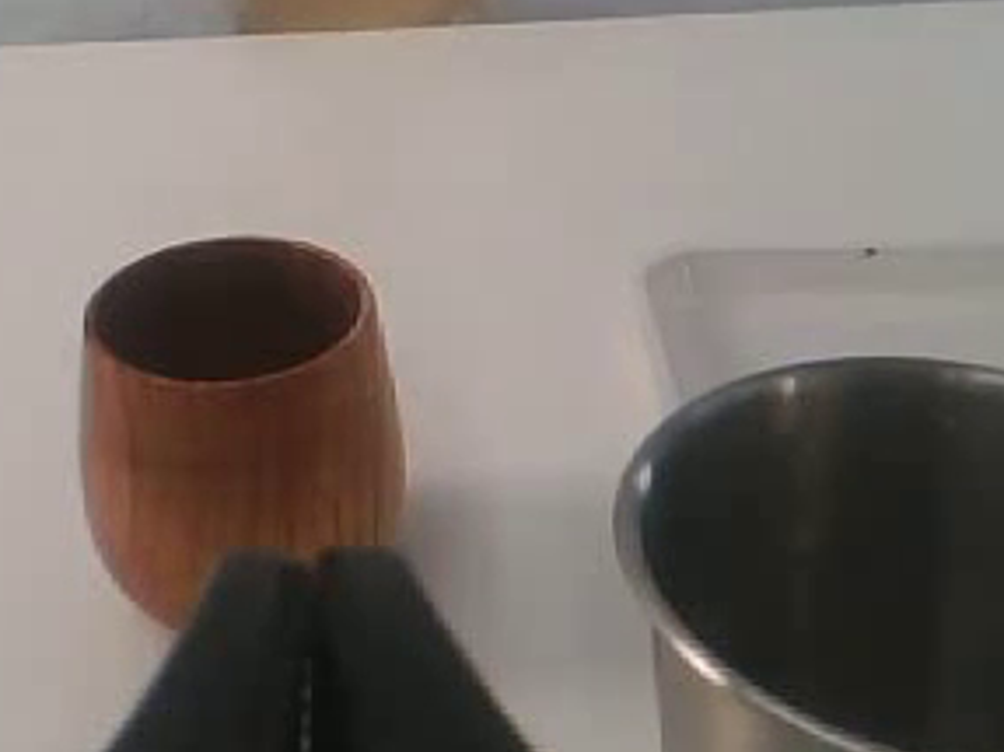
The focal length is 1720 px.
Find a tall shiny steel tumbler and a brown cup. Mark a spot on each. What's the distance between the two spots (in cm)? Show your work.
Tall shiny steel tumbler: at (988, 634), depth ≈ 31.8 cm
Brown cup: at (239, 421), depth ≈ 35.3 cm
Gap across the image ≈ 14.2 cm
Depth gap = 35.3 - 31.8 = 3.5 cm
Straight-line distance = √(gap across the image² + depth gap²) = √(14.2² + 3.5²) = 14.6 cm
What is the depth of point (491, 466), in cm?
45.6
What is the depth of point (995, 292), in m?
0.521
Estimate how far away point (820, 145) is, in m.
0.607
